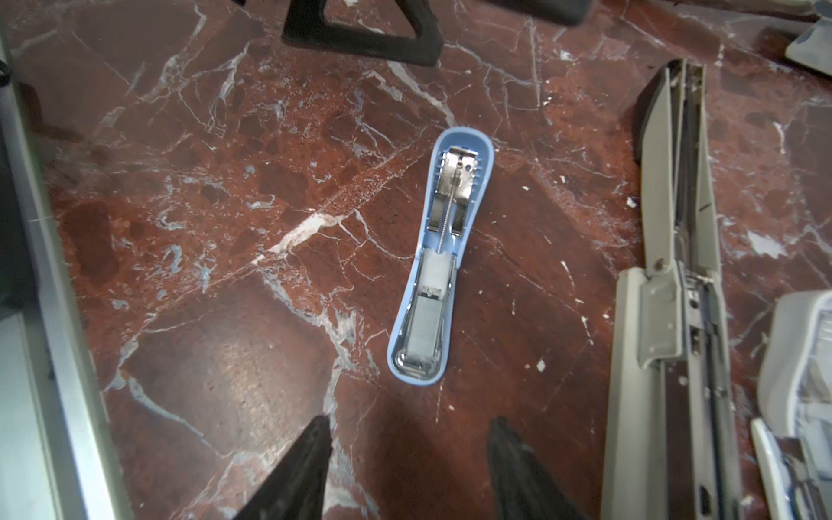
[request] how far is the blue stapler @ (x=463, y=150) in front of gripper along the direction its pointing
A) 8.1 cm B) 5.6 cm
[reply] A)
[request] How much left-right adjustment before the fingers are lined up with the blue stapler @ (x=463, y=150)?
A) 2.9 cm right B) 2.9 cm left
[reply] A)
